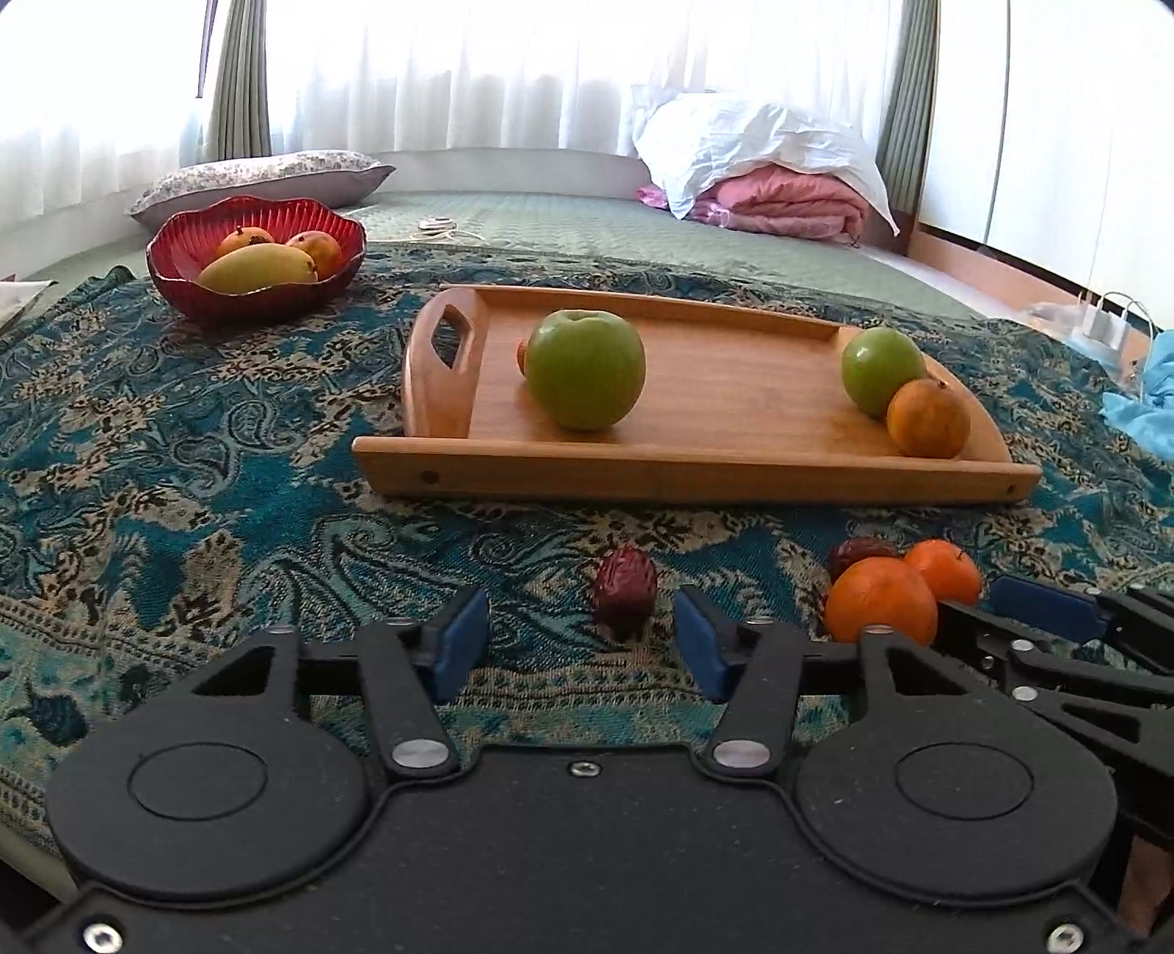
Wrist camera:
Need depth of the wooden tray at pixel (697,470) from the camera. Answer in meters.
Roughly 0.223 meters from the viewpoint.
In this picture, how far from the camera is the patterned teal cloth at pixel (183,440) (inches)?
The patterned teal cloth at pixel (183,440) sits about 9.5 inches away.
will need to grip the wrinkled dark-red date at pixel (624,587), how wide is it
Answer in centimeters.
I'd put it at 2.0 centimeters.
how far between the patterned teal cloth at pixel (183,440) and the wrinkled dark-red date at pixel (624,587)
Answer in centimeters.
I'd say 24.9 centimeters.
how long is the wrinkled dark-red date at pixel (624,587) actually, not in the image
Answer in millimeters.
32 millimeters end to end.
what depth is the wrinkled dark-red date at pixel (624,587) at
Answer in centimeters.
Looks like 16.5 centimeters.
